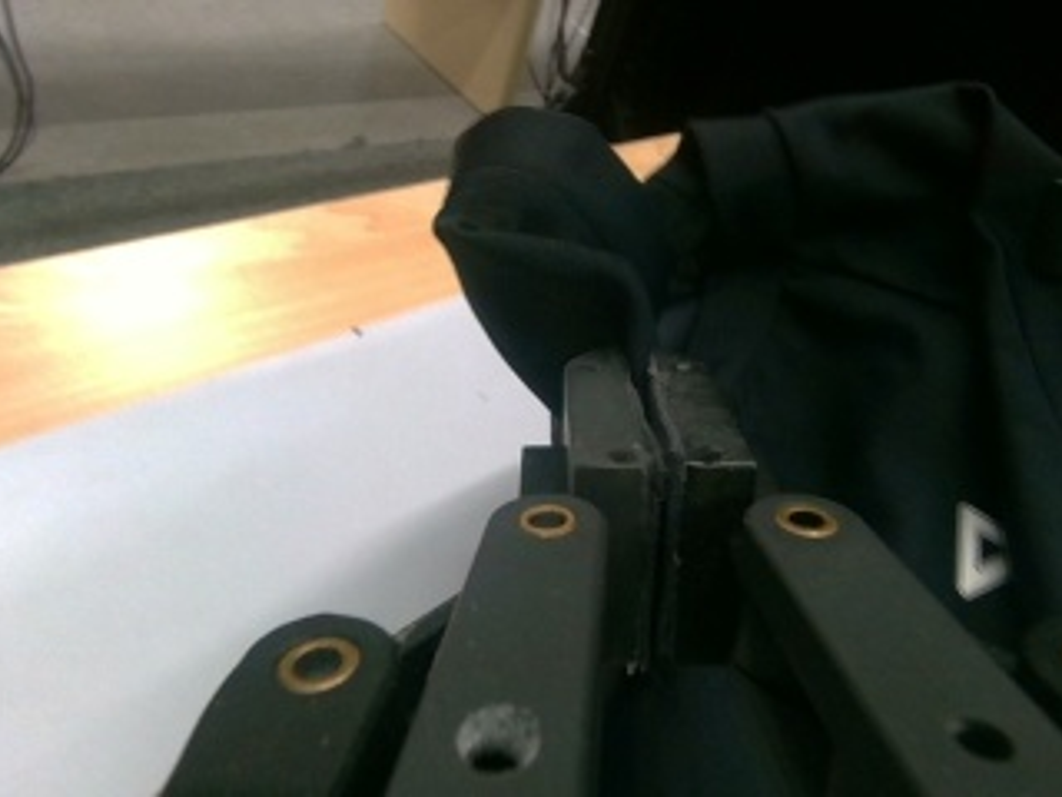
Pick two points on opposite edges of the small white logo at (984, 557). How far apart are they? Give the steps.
Actual size ≈ 2.0 cm
Edge pixels: (984, 513), (984, 596)
Size in the image = 596 - 513 = 83 px
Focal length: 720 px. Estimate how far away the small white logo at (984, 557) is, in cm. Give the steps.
Depth = focal length × actual size / size in the image = 720 × 2.0 / 83 = 17.3 cm
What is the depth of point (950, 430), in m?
0.186
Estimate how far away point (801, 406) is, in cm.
19.2
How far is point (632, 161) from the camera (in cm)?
48.7
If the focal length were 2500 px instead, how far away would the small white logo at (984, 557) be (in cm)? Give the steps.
Depth = focal length × actual size / size in the image = 2500 × 2.0 / 83 = 60.2 cm
